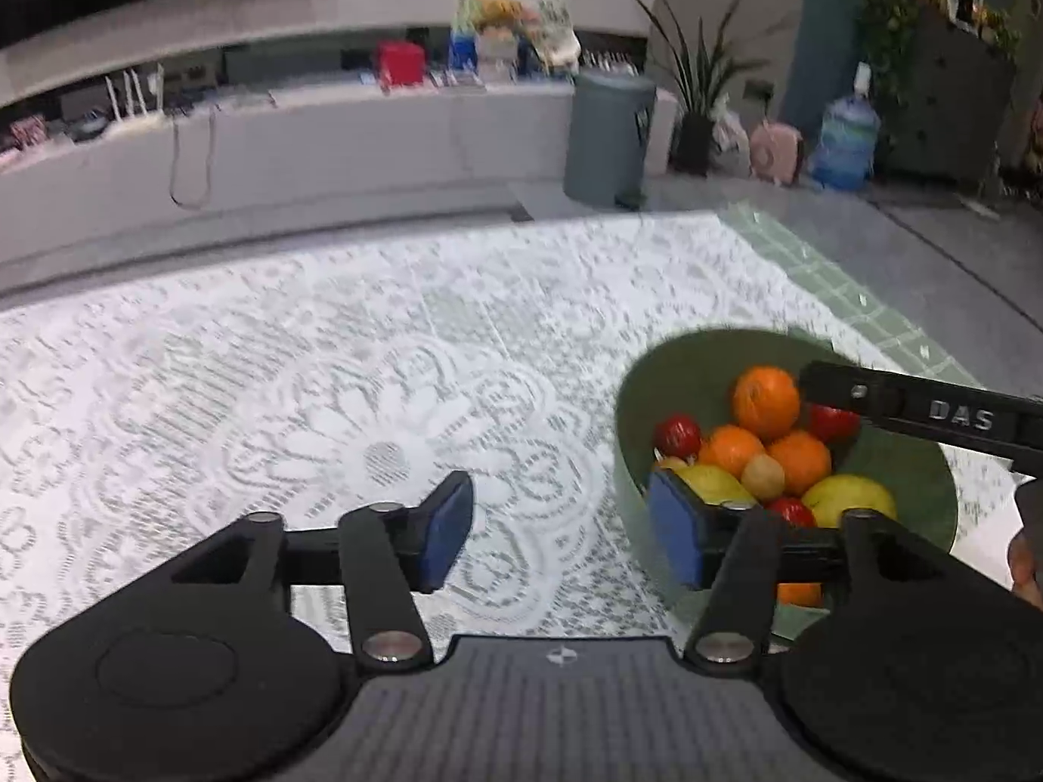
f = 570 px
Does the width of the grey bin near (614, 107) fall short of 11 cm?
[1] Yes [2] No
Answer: [2] No
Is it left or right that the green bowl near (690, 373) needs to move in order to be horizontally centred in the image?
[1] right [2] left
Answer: [2] left
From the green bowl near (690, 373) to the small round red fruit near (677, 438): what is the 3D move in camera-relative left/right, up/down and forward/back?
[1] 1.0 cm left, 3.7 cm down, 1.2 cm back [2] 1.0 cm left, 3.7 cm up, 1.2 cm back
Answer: [1] 1.0 cm left, 3.7 cm down, 1.2 cm back
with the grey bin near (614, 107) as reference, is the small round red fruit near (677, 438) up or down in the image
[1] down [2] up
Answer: [1] down
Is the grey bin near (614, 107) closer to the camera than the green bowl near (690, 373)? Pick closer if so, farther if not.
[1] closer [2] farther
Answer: [2] farther
